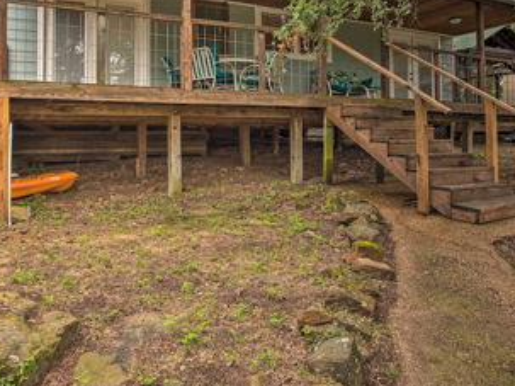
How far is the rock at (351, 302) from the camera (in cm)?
273.0
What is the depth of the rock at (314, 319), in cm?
252.3
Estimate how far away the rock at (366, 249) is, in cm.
360.5
